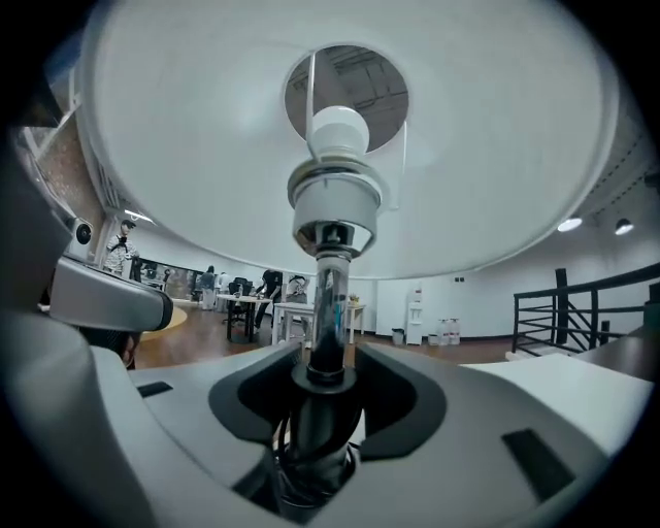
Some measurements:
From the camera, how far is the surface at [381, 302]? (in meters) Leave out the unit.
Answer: 3.27
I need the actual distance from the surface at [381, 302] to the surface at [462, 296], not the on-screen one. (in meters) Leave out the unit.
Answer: 1.74
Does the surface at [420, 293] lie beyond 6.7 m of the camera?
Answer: No
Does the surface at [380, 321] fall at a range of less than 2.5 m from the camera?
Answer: No
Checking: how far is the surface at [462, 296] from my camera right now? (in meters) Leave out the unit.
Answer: 2.57
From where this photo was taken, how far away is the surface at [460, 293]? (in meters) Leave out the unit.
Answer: 2.60
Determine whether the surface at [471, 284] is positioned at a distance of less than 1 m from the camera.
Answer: No
